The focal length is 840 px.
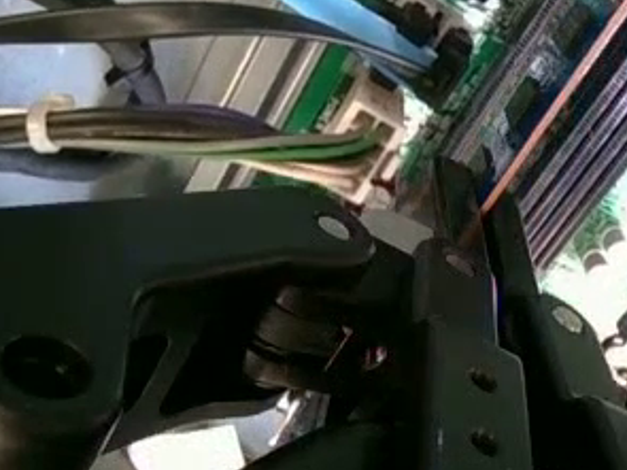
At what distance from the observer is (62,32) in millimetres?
138

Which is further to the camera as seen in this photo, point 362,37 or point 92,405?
point 362,37

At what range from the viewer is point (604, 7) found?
16.1 cm

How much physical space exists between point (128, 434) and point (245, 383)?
17mm

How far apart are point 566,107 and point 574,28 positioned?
0.017 metres

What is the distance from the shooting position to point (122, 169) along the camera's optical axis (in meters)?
0.202

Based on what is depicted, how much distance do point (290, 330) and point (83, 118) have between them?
46 mm

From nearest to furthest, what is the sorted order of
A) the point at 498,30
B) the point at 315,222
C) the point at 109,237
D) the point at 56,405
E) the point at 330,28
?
the point at 56,405
the point at 109,237
the point at 315,222
the point at 330,28
the point at 498,30

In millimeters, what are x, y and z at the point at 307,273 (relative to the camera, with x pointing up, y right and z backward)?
(-5, -1, -104)

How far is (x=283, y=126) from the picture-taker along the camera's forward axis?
186mm

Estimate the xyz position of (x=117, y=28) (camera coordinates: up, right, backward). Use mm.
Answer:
(32, -30, -136)

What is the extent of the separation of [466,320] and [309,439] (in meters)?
0.032

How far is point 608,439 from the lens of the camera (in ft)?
0.292

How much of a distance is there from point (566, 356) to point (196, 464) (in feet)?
0.366

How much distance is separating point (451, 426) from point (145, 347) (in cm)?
3.5

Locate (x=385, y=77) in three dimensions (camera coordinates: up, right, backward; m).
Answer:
(0.029, 0.014, -0.156)

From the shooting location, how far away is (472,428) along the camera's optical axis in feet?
0.265

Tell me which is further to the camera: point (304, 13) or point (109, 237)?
point (304, 13)

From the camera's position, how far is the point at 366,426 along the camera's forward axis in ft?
0.287

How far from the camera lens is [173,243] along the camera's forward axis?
9.3 cm

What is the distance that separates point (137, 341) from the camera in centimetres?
9.1

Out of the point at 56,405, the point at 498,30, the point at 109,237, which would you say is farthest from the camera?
the point at 498,30

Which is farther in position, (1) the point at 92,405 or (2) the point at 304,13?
(2) the point at 304,13
